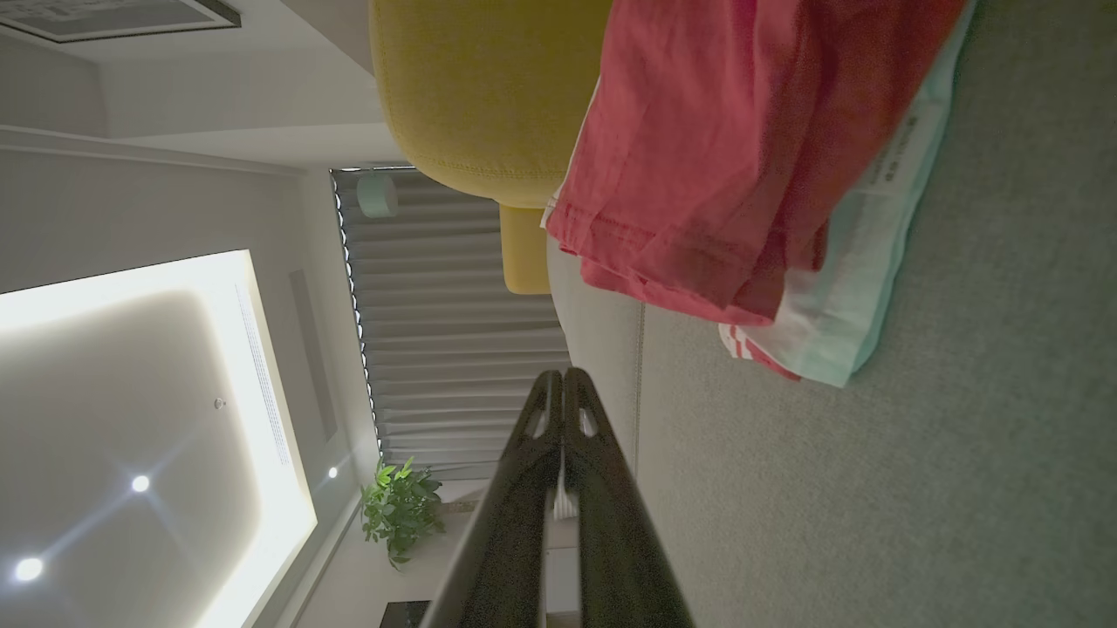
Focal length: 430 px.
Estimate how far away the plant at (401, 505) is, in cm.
336.0
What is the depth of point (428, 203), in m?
3.684
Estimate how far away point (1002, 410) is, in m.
0.104
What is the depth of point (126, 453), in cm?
187.5
